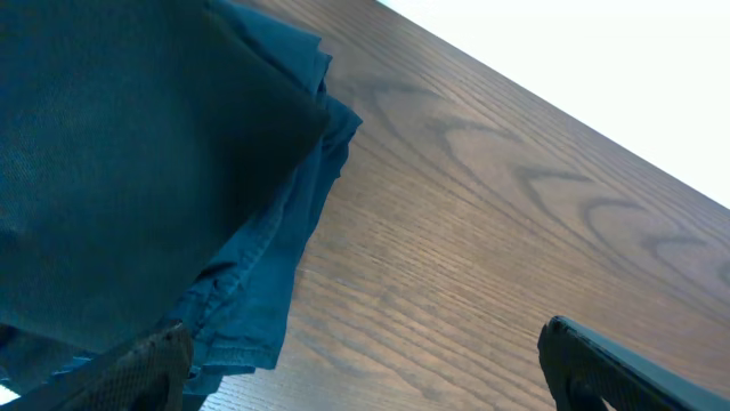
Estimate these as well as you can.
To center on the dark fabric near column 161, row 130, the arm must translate left.
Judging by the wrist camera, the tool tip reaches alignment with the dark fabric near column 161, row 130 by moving up.
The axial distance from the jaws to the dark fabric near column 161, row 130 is eleven centimetres.
